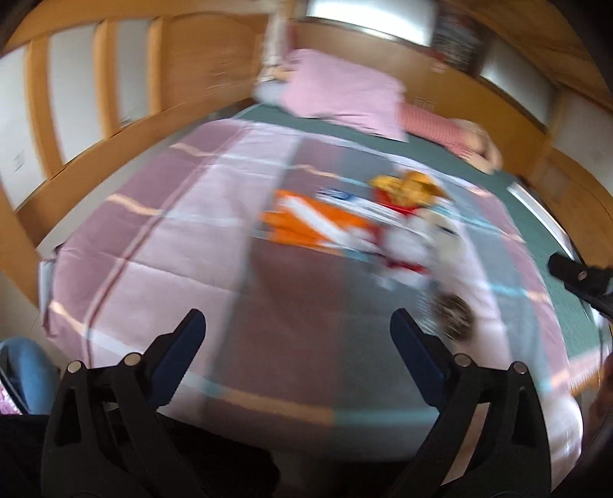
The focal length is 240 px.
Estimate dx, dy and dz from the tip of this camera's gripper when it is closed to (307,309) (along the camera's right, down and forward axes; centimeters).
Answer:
(1.1, 3.4, 11.7)

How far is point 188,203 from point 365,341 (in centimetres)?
31.5

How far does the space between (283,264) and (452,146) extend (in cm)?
109.4

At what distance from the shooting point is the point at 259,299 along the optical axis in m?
0.247

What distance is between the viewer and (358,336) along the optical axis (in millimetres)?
233

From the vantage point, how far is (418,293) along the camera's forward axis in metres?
0.284

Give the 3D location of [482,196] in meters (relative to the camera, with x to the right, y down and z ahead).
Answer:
(0.600, -0.160, 0.572)

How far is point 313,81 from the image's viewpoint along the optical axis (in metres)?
0.718

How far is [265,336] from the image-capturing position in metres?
0.219

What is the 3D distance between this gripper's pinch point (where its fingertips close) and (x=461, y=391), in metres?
0.097

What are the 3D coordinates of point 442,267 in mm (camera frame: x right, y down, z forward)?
(234, 35, 325)

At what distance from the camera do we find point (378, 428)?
0.168 m

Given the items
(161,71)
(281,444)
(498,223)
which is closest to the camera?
(281,444)

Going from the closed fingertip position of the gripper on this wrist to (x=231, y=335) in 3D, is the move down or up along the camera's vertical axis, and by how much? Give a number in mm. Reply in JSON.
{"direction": "down", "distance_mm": 52}

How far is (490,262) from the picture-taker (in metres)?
0.359

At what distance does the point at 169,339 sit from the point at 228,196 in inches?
12.27

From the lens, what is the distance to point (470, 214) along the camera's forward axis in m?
0.474

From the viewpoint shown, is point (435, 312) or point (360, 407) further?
point (435, 312)

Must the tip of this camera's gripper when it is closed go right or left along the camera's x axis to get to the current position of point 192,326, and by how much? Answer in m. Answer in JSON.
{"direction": "left", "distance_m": 0.047}

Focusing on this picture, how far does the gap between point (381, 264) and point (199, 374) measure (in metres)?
0.262

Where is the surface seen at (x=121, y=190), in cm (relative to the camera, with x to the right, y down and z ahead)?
(-30.0, -9.5, 31.3)

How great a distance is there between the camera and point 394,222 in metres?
0.347

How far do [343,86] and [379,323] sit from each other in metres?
0.873

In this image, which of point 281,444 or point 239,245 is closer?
point 281,444

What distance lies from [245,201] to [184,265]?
149 millimetres

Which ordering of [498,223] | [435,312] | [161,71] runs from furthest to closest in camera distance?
[498,223], [161,71], [435,312]

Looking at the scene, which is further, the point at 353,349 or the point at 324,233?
the point at 324,233
